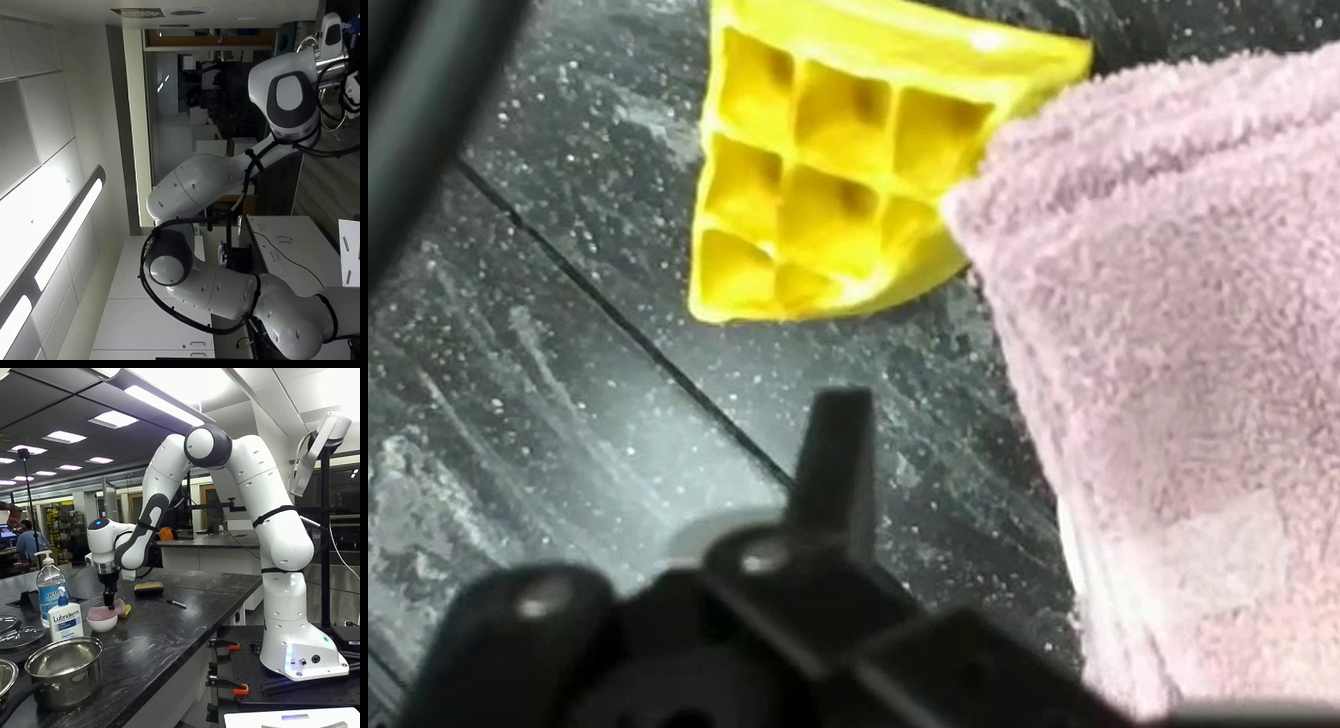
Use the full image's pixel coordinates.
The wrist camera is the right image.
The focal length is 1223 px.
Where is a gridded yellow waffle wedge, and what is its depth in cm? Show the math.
Location: (827, 159)
Opposite edges: (875, 312), (904, 1)
Size in pixels = √((904 - 875)² + (312 - 1)²) = 312 px
Real size ≈ 6.5 cm
Depth = focal length × real size / size in pixels = 1223 × 6.5 / 312 = 25.5 cm
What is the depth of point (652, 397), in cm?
35.5
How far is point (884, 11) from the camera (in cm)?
25.1
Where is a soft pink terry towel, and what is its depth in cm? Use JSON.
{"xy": [1261, 359], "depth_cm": 15.7}
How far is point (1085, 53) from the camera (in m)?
0.240
